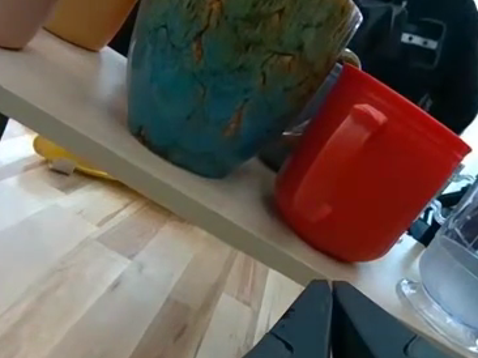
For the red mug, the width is 3 inches.
